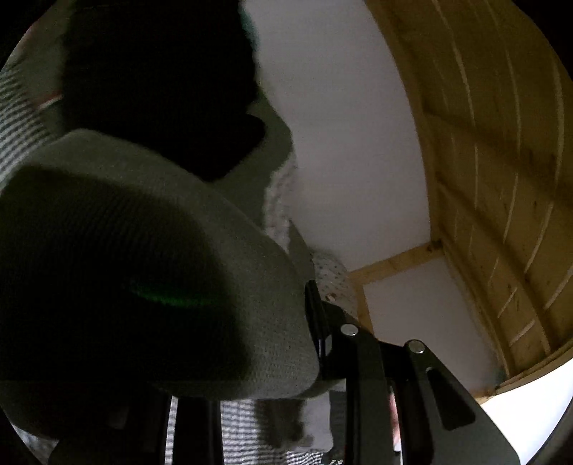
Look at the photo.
Of the spot at column 436, row 295 and the spot at column 338, row 158, the shallower in depth is the spot at column 338, row 158.
Of the spot at column 369, row 299 and the spot at column 375, row 179, the shallower in depth is the spot at column 375, row 179.
The spot at column 297, row 195 sits 110.1 centimetres from the camera.
From the viewpoint of this photo, the spot at column 398, row 161 is 95.1 centimetres away.
From the lens, the spot at column 386, row 163 is about 96.5 centimetres away.
The estimated distance from the spot at column 338, row 158 to the spot at column 297, row 195 is 27.9 centimetres.
The vector from the spot at column 398, row 161 to the spot at column 436, row 295 has a length of 90.2 centimetres.
